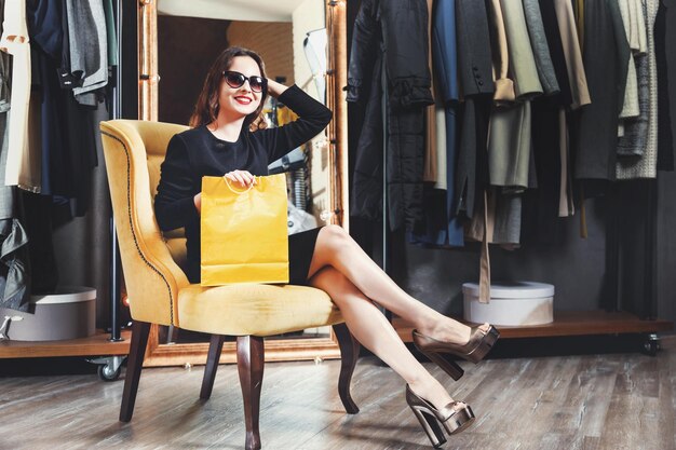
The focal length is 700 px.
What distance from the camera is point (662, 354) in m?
3.17

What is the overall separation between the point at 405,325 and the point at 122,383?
3.76ft

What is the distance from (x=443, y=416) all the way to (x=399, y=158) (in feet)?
3.83

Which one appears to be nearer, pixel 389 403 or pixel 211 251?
pixel 211 251

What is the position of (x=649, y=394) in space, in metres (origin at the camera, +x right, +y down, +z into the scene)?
(1.08, 0.59, 2.43)

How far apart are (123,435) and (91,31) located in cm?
152

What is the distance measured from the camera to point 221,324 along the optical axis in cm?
179

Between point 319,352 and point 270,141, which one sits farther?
point 319,352

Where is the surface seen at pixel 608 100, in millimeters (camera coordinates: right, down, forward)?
(1109, -509, 2875)

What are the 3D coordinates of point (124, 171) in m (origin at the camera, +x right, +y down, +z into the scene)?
(-0.61, -0.15, 2.01)

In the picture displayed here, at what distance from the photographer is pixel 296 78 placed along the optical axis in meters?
2.95

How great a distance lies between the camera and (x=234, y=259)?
6.00ft

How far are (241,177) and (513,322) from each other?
1.62 meters

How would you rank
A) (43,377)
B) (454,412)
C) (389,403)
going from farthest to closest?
(43,377) → (389,403) → (454,412)

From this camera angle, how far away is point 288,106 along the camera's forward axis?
93.0 inches

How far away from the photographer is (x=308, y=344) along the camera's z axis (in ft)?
9.76

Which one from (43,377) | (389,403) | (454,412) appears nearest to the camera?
(454,412)

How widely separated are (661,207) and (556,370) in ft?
3.76

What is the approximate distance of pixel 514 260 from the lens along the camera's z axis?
343cm

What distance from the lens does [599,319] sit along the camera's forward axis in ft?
10.3

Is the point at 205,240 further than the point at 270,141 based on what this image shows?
No

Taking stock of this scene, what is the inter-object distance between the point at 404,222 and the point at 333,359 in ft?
2.33

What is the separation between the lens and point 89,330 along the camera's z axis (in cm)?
278
